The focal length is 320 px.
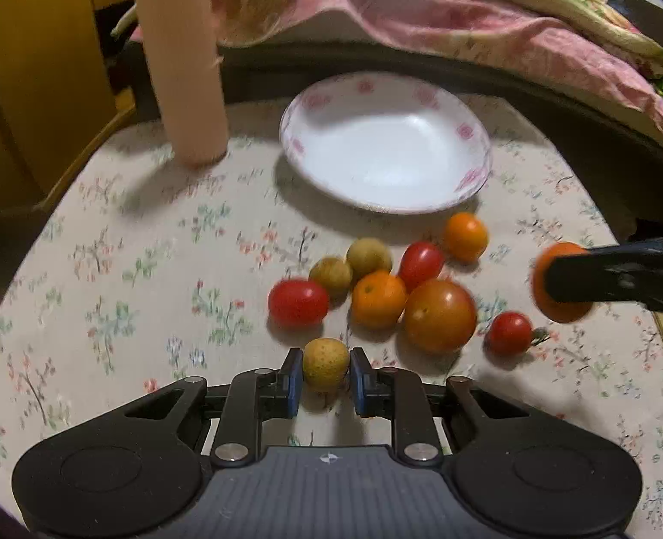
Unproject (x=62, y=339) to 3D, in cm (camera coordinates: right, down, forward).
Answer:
(-19.4, 4.8, 16.6)

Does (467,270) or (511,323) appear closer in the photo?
(511,323)

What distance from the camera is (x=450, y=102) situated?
275 mm

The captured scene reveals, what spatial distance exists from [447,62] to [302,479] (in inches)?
15.27

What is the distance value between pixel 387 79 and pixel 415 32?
2.47 inches

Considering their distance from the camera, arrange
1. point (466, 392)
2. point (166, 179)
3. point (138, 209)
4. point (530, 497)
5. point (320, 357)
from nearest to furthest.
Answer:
point (530, 497) < point (466, 392) < point (320, 357) < point (138, 209) < point (166, 179)

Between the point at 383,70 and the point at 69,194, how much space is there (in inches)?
14.49

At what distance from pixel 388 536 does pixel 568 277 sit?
0.109 m

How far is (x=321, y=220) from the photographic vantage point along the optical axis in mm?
241

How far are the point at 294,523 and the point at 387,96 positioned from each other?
0.344 m

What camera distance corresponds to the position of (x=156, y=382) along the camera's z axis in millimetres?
162

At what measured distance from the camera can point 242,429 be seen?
6.8 cm

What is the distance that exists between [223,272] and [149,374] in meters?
0.084

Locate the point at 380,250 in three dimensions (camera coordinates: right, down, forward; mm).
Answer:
(30, -12, 197)

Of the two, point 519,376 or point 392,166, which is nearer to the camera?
point 519,376

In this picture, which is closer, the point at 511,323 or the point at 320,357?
the point at 320,357

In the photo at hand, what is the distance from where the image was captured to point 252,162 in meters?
0.282

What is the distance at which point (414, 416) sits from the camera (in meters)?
0.074

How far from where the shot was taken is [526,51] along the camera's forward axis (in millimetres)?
256

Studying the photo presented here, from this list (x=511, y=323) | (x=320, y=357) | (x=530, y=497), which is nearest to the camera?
(x=530, y=497)

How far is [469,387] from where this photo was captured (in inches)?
3.40

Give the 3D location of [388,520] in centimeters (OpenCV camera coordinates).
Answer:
(1.0, 4.2, 4.1)

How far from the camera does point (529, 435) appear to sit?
2.18 inches
